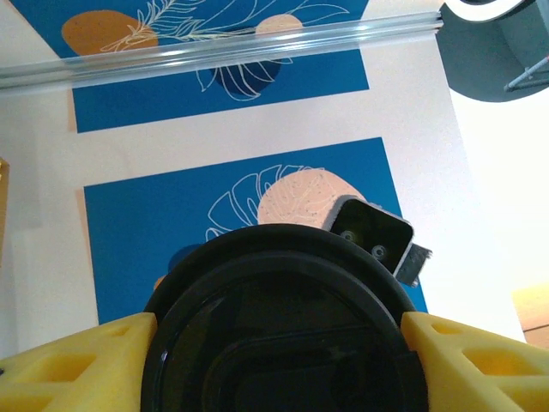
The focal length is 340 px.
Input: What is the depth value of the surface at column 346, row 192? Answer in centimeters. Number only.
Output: 69.1
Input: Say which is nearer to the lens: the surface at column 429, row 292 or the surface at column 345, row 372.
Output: surface at column 345, row 372
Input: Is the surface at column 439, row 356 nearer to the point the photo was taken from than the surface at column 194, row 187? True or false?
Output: True.
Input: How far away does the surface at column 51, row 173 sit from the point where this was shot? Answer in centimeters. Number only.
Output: 64.3
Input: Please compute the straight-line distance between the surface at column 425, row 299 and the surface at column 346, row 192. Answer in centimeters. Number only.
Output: 26.2
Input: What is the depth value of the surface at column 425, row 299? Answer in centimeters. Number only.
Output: 66.1
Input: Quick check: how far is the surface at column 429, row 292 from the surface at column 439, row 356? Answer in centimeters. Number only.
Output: 66.7
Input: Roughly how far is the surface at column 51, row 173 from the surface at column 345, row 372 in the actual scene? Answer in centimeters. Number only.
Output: 72.5
